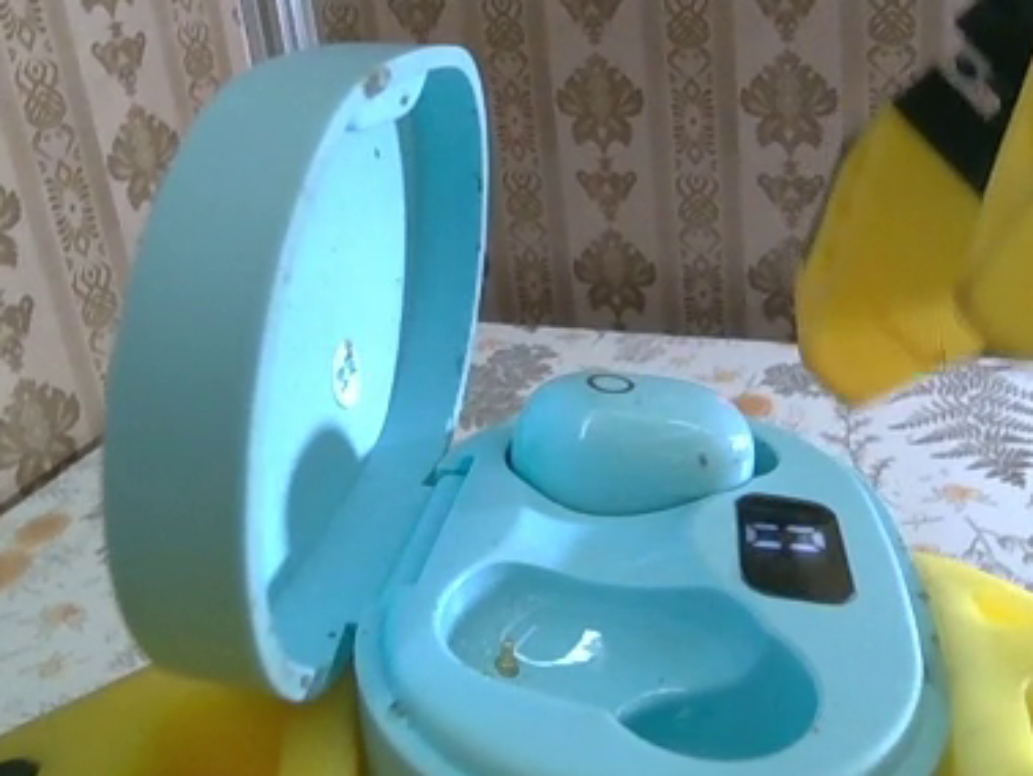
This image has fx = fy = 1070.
The z-distance from the camera to the lid is 52 mm.
As the crow flies, the light-blue charging case at (x=602, y=717) to the earbud at (x=613, y=444) is 28 mm.
The maximum extent of the earbud is roughly 20 mm.
Of the earbud and the light-blue charging case, the camera is farther from the earbud.
